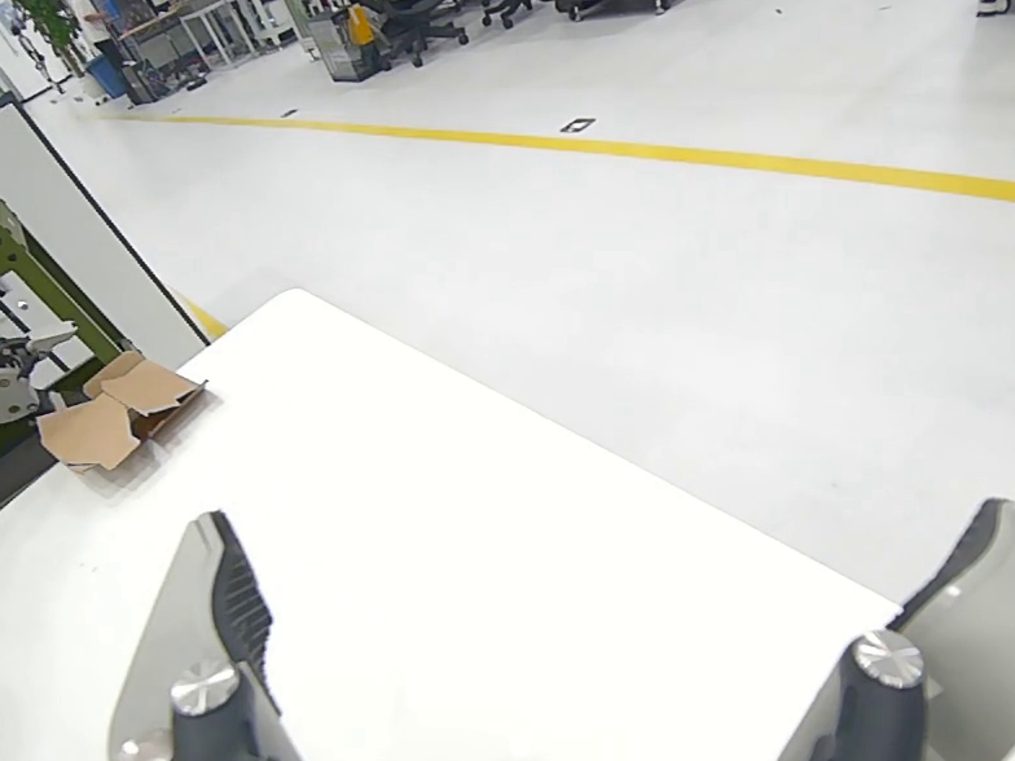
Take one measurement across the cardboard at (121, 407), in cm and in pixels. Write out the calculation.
Physical size ~ 13.2 cm
Endpoints: (57, 458), (169, 371)
Apparent size = sqrt((169 - 57)**2 + (458 - 371)**2) = 142 px
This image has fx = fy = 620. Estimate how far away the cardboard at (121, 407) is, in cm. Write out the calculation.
Depth = focal length * physical size / apparent size = 620 * 13.2 / 142 = 57.6 cm
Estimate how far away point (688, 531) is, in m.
0.390
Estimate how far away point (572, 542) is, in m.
0.407
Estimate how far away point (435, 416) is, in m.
0.521
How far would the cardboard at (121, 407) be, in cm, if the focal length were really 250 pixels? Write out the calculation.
Depth = focal length * physical size / apparent size = 250 * 13.2 / 142 = 23.2 cm
